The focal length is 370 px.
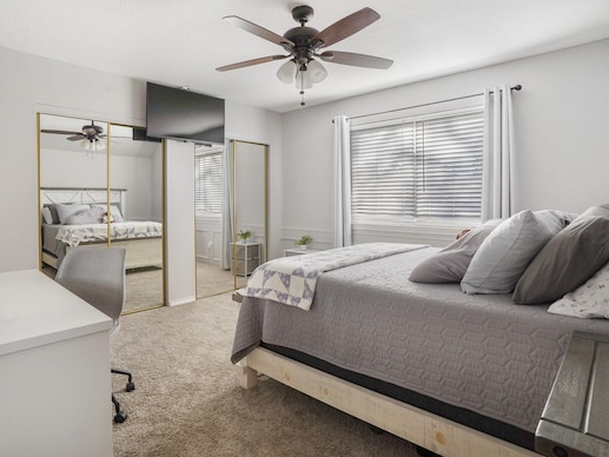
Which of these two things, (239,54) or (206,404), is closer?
(206,404)

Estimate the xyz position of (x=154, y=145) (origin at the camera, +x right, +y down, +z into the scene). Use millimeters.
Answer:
(-1705, -948, 4119)

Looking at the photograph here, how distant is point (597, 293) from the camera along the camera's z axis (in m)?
1.33

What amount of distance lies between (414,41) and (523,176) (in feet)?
5.32

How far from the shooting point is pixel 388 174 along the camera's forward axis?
14.6 feet

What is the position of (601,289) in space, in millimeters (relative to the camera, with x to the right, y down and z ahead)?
(1054, 214, 1337)

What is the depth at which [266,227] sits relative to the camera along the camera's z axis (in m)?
5.36

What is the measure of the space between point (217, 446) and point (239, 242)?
3334 millimetres

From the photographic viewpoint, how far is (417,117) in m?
4.14

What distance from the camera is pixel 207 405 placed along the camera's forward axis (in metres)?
2.17

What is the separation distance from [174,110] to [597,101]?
4.06 meters

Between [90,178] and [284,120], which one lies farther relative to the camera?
[284,120]

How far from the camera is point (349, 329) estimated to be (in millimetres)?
1843

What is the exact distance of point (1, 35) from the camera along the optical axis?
9.31 feet

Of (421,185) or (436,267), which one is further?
(421,185)

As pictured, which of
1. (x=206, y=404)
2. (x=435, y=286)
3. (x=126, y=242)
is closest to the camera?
(x=435, y=286)

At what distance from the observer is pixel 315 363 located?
79.8 inches

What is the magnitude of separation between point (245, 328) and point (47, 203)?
8.13ft

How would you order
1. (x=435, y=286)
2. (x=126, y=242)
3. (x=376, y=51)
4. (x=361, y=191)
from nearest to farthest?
(x=435, y=286), (x=376, y=51), (x=126, y=242), (x=361, y=191)

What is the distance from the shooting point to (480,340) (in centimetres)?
146

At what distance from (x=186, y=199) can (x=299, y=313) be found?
286 cm

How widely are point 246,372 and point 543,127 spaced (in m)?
3.29

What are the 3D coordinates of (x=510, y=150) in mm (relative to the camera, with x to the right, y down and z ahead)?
(1906, -728, 3434)
